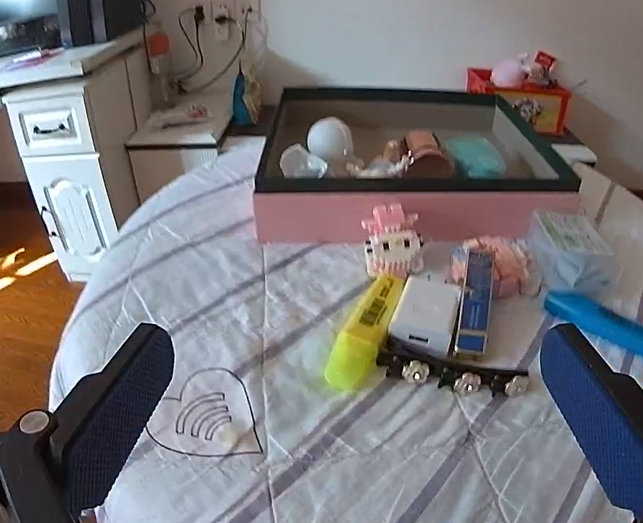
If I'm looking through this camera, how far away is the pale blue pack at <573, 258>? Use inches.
11.0 in
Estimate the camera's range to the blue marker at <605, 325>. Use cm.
26.2 cm
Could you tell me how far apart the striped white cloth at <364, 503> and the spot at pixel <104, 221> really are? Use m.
1.230 m
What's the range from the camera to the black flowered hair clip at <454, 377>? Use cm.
24.6 cm
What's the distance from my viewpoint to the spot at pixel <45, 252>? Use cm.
148.7 cm
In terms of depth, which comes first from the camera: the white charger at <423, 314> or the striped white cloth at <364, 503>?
the striped white cloth
